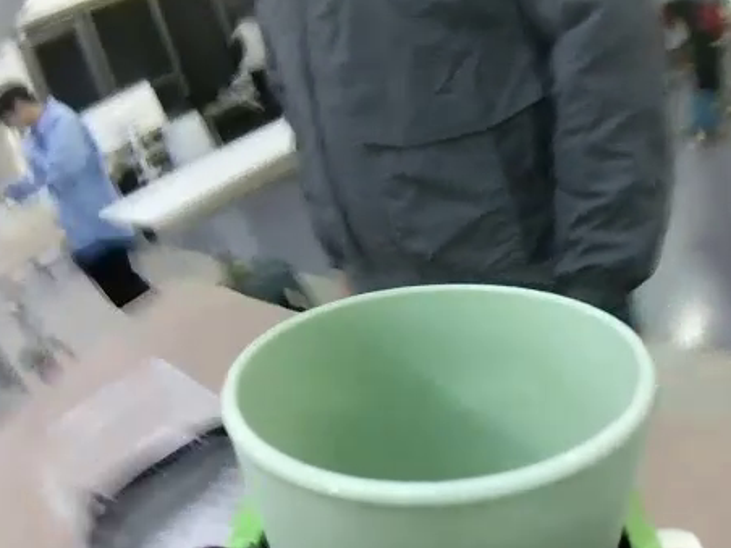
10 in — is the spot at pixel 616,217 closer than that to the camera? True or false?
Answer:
False.
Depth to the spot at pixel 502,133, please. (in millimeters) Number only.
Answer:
530
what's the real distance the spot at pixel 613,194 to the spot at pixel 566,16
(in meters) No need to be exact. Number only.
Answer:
0.16
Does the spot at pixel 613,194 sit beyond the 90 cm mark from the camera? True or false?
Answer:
False.
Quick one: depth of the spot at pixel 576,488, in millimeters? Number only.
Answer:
70
